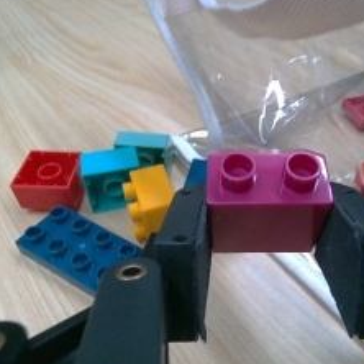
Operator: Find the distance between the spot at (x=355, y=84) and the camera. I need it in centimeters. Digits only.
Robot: 32.6
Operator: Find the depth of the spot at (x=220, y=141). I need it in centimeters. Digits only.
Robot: 21.2
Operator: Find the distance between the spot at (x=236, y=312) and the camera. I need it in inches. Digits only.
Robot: 6.9
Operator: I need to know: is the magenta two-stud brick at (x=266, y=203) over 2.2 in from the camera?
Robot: yes
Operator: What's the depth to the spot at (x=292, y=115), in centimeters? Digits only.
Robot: 29.0
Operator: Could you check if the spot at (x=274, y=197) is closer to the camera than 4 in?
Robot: yes
